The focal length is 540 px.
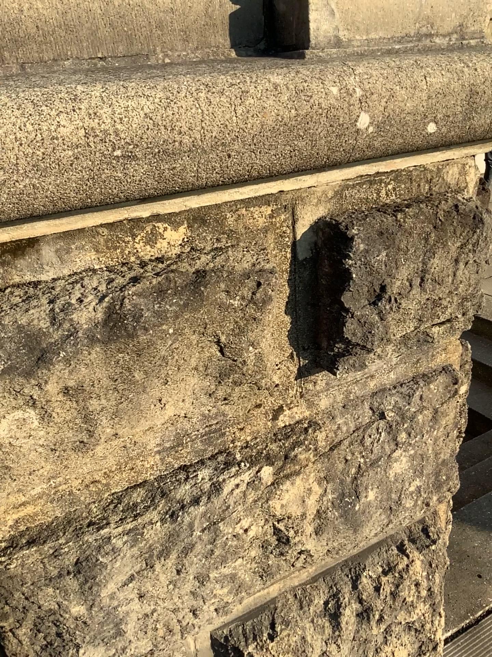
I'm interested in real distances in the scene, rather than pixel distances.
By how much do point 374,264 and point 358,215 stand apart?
0.09m

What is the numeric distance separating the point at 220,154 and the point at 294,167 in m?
0.15

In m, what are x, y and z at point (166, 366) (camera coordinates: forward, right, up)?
(0.82, -0.12, -0.07)

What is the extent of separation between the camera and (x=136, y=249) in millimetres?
854

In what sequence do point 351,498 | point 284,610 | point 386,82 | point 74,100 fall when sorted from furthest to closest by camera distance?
point 284,610, point 351,498, point 386,82, point 74,100

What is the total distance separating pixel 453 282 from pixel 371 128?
0.42 m

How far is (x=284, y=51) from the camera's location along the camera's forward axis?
958mm

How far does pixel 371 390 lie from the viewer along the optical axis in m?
1.22

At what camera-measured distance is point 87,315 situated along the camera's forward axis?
0.72 metres

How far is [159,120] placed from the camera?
673 millimetres

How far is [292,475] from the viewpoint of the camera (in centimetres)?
109

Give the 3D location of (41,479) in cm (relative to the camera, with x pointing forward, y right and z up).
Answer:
(84, -31, -24)

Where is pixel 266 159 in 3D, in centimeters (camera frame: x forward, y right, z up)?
(77, 3, 23)

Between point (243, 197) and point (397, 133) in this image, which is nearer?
point (397, 133)

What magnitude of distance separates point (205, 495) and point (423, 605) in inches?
31.7

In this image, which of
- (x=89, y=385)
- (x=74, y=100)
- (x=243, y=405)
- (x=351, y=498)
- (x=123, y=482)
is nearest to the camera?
(x=74, y=100)

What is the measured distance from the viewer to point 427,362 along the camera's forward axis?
1.28m

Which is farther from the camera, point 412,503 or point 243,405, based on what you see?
point 412,503

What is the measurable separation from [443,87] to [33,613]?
1.10m

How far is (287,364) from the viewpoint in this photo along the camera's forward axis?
108 cm

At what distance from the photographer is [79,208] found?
71 cm

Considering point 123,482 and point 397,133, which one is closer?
point 397,133

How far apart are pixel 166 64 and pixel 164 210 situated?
220mm
